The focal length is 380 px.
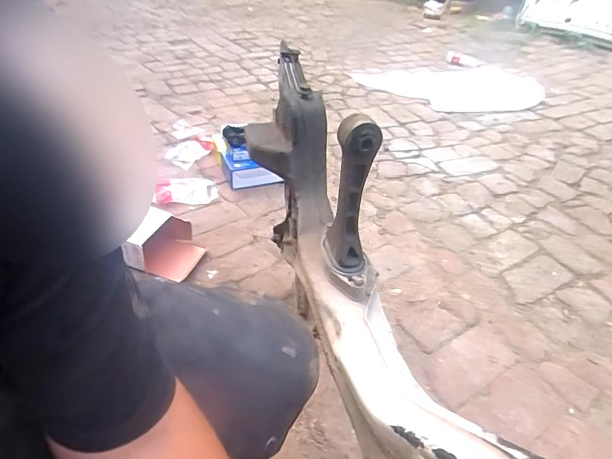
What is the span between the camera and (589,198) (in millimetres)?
1266

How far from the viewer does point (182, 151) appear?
1.427m

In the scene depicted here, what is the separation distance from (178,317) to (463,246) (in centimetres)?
95.0

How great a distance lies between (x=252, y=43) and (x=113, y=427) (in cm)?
268.2

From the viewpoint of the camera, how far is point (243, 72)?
219.4 cm

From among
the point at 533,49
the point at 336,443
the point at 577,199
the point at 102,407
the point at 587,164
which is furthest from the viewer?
the point at 533,49

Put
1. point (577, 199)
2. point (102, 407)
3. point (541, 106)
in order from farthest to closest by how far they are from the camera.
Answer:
point (541, 106) > point (577, 199) > point (102, 407)

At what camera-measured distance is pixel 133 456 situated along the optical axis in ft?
0.894

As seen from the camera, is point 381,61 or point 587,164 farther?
point 381,61

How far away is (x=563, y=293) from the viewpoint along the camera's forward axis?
97.8 cm

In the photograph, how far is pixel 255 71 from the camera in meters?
2.204

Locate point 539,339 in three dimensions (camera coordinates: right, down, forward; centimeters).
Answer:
(53.9, 25.6, 87.7)

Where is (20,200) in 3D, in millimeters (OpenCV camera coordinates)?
(-145, -15, 189)

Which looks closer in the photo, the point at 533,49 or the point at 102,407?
the point at 102,407

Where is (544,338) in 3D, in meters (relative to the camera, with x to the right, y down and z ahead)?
(0.551, 0.254, 0.880)

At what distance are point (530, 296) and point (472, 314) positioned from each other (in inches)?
6.88

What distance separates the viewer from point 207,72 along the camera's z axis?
7.168 ft

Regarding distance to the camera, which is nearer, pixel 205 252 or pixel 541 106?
pixel 205 252

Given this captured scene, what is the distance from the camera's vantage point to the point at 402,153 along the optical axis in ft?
4.945

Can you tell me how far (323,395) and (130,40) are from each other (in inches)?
99.79

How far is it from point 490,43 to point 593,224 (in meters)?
1.727

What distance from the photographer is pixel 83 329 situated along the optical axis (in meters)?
0.227

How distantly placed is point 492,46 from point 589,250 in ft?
5.987
